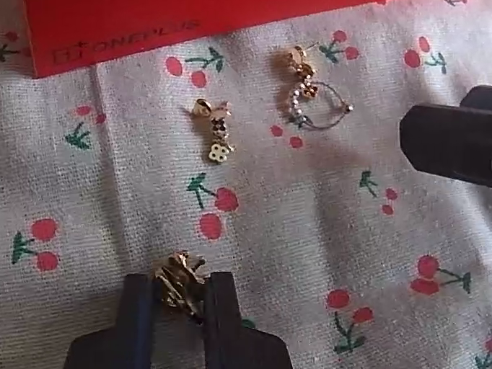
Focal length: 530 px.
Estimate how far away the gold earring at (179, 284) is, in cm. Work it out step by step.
Real size ≈ 1.4 cm
Edges: (176, 309), (185, 252)
Apparent size = √((185 - 176)² + (309 - 252)²) = 58 px
Depth = focal length × real size / apparent size = 530 × 1.4 / 58 = 12.8 cm
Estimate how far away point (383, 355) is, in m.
0.12
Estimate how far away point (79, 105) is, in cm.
14.1
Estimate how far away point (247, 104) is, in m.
0.15
